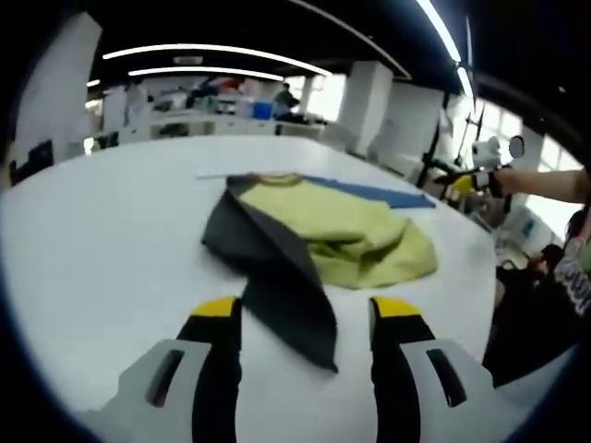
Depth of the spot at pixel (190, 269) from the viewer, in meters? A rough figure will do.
0.18 m

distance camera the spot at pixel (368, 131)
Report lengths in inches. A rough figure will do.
150 in

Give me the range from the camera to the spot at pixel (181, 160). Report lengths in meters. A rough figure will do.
0.48 m

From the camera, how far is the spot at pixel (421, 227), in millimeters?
377 mm

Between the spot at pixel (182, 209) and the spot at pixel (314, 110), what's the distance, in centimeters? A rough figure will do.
562 cm

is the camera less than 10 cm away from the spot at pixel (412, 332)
Yes

